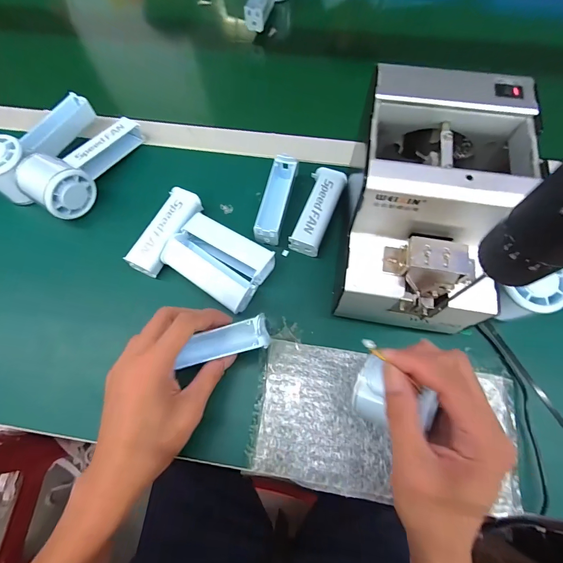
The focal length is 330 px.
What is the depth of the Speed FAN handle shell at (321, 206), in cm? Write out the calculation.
Endpoints: (333, 169), (301, 253)
Real size ≈ 10.1 cm
Apparent size = √((333 − 301)² + (253 − 169)²) = 90 px
Depth = focal length × real size / apparent size = 330 × 10.1 / 90 = 37.0 cm
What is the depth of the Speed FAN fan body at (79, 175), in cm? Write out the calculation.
Endpoints: (19, 189), (143, 137)
Real size ≈ 15.8 cm
Apparent size = √((143 − 19)² + (189 − 137)²) = 134 px
Depth = focal length × real size / apparent size = 330 × 15.8 / 134 = 38.9 cm
